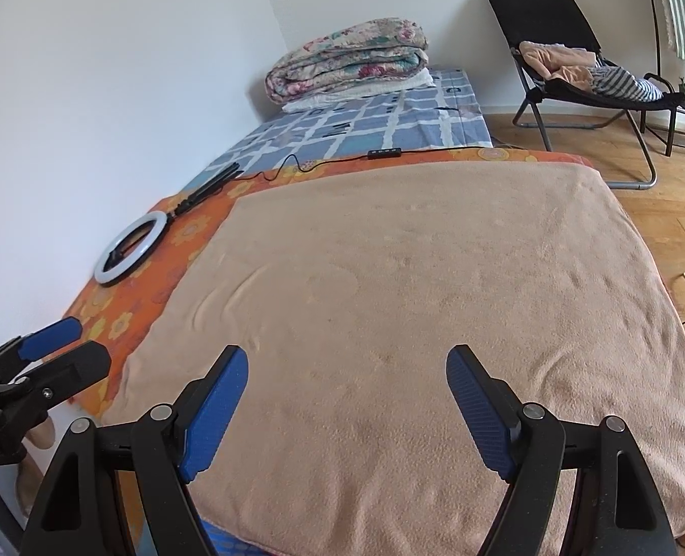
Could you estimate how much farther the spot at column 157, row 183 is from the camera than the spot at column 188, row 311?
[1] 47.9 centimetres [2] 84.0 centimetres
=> [1]
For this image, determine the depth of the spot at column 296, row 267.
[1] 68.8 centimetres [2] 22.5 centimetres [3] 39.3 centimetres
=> [3]
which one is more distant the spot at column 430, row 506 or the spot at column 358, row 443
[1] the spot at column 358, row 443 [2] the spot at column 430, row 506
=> [1]
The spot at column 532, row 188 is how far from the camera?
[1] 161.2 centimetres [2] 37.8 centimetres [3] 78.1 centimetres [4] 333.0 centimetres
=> [2]
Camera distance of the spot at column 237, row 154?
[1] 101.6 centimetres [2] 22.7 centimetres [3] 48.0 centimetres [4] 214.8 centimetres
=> [1]
